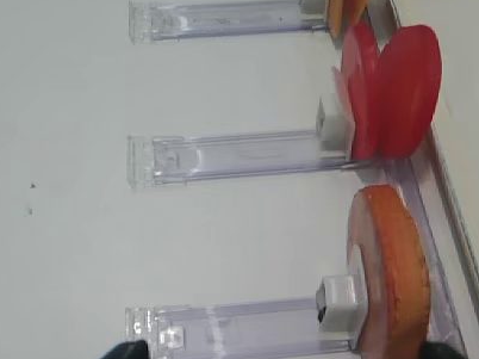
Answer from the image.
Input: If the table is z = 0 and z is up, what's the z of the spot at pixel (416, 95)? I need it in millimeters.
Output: 75 millimetres
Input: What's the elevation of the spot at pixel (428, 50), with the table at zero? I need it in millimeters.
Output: 86 millimetres
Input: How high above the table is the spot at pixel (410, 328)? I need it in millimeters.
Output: 81 millimetres
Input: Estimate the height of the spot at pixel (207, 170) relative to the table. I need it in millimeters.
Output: 0 millimetres
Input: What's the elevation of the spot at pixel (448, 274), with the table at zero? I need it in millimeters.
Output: 0 millimetres
